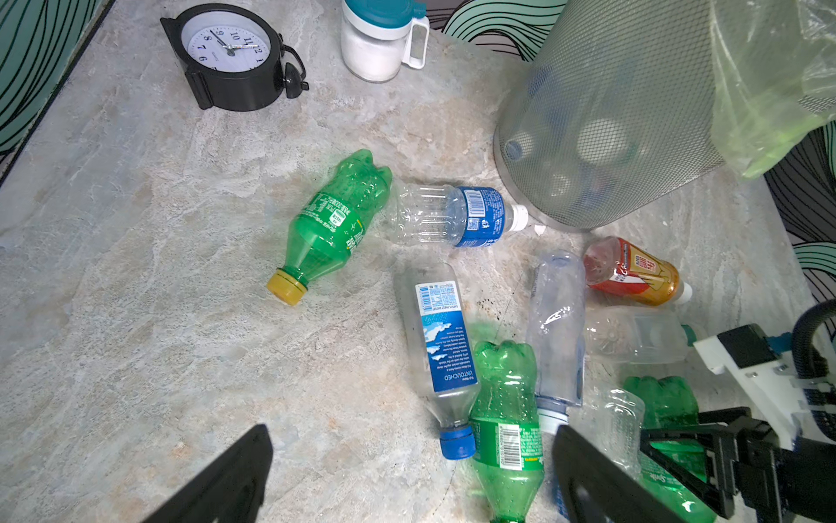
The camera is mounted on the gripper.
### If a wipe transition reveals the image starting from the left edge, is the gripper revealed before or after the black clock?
after

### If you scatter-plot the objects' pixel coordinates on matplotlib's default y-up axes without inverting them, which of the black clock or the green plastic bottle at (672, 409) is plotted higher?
the green plastic bottle

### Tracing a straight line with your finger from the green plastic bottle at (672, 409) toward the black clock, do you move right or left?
left

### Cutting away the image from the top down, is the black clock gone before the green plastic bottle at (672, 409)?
yes

